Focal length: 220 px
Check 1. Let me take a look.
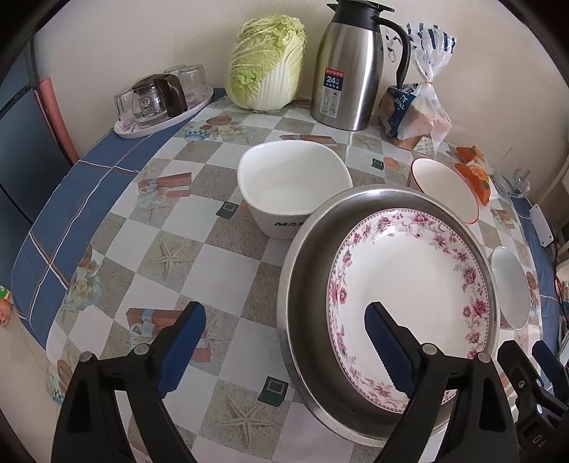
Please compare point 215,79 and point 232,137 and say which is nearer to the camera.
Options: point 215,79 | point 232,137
point 232,137
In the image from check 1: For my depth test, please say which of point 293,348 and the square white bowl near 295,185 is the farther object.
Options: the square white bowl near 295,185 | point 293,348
the square white bowl near 295,185
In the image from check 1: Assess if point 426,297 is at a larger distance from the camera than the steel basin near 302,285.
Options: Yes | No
Yes
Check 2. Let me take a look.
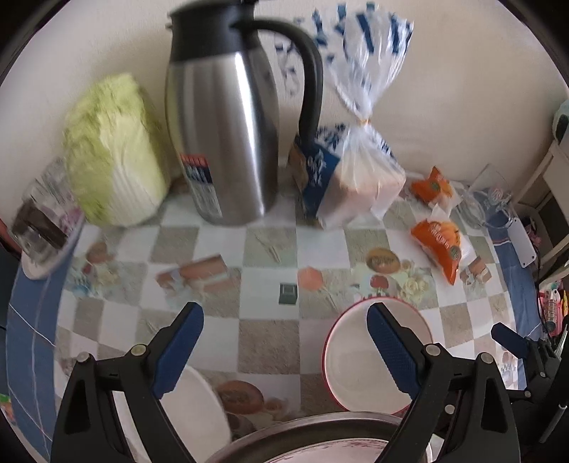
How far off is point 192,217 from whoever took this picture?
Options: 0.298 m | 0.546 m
0.298 m
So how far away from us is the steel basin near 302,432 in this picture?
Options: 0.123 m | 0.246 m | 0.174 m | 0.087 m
0.123 m
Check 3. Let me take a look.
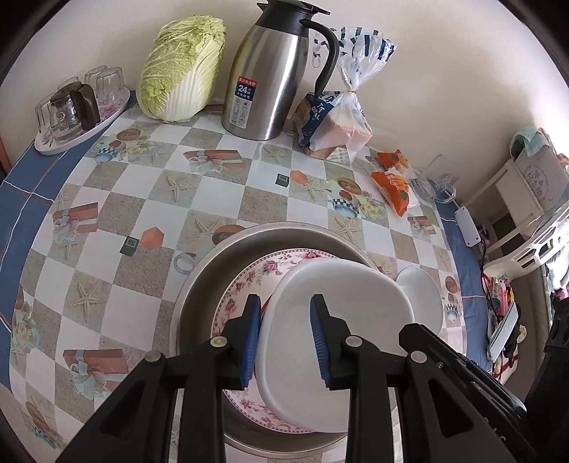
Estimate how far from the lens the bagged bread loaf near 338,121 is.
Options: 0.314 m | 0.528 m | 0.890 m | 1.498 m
0.314 m
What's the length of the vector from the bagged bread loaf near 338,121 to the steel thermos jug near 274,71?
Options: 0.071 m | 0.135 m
0.135 m
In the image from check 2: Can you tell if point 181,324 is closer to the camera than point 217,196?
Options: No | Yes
Yes
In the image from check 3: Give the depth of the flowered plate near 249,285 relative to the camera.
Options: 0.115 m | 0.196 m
0.196 m
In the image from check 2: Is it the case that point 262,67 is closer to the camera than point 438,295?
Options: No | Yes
Yes
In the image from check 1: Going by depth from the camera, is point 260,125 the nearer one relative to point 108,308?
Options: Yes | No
No
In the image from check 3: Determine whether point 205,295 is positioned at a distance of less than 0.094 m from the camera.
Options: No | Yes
No
